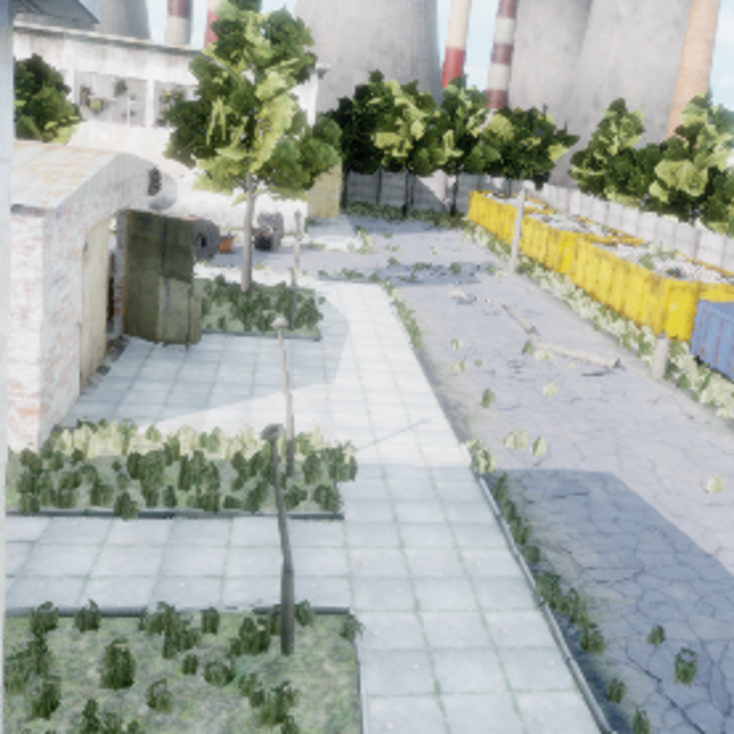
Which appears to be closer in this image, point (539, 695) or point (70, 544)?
point (539, 695)

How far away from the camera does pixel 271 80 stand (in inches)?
1220

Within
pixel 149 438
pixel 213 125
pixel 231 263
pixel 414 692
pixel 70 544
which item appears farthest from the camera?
pixel 231 263

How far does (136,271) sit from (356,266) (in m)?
18.5

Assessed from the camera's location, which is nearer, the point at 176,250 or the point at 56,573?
the point at 56,573

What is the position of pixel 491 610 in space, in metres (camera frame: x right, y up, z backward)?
(2.07, -3.85, -13.77)

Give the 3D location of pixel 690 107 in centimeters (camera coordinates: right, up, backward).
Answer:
(2002, 1609, -4895)

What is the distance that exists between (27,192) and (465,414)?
11628 mm

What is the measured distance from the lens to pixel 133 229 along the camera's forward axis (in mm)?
26114

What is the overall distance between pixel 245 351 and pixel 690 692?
17.8 meters

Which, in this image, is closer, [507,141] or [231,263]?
[231,263]

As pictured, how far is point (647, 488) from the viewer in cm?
1886

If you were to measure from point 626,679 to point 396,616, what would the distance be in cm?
357

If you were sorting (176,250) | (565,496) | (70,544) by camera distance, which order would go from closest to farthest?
(70,544), (565,496), (176,250)

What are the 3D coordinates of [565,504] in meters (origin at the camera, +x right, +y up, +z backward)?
(4.28, -2.86, -17.77)

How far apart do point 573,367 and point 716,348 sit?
18.3 ft

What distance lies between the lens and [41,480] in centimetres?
1670

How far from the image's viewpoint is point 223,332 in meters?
28.5

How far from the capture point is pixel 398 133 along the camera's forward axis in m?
65.9

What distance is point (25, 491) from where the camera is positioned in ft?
51.0

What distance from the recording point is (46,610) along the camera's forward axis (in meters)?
12.9

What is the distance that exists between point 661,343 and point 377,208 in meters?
45.1

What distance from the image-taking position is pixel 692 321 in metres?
33.0
